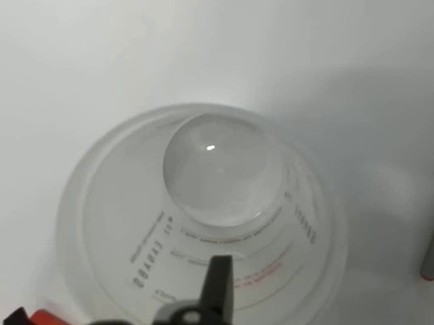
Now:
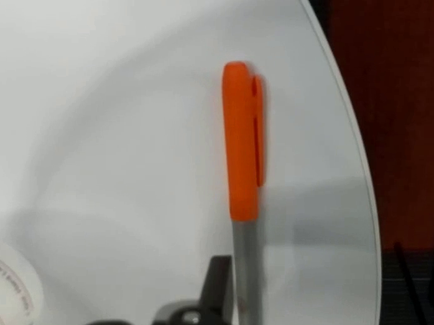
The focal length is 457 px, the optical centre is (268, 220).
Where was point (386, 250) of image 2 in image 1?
hidden
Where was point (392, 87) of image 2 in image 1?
hidden
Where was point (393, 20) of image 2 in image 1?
out of view
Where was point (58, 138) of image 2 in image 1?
[355, 60]
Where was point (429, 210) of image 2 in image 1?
hidden
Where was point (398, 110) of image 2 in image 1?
hidden
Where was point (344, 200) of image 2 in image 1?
out of view
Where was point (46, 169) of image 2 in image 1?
[334, 83]
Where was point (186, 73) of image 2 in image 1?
out of view
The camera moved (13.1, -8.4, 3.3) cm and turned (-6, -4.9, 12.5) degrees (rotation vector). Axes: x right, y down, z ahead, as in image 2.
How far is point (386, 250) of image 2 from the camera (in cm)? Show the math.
Match in image 1: hidden, so can't triangulate
Depth ≈ 110.9 cm
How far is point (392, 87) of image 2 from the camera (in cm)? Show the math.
Match in image 1: hidden, so can't triangulate
Depth ≈ 95.4 cm
